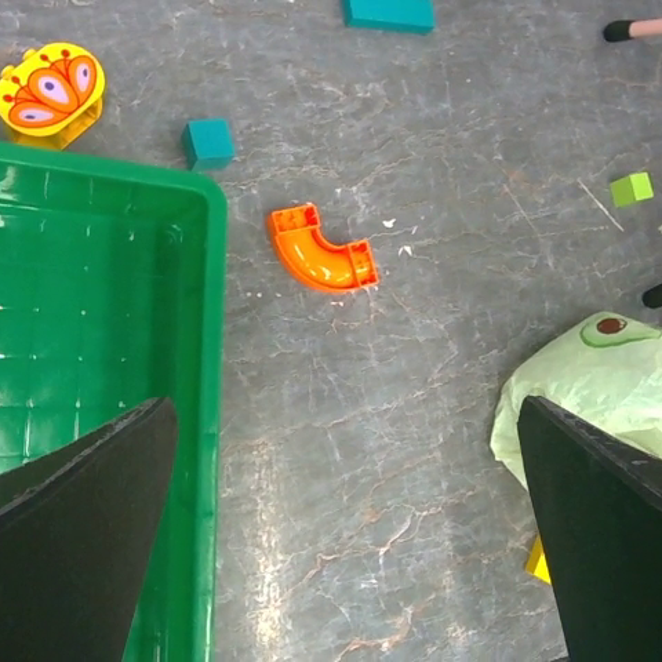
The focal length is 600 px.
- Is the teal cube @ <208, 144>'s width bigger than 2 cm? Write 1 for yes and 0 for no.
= 1
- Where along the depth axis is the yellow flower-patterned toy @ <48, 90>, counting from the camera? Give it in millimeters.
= 330
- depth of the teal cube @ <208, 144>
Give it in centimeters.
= 37.4
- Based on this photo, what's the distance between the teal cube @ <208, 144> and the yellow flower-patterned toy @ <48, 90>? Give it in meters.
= 0.092
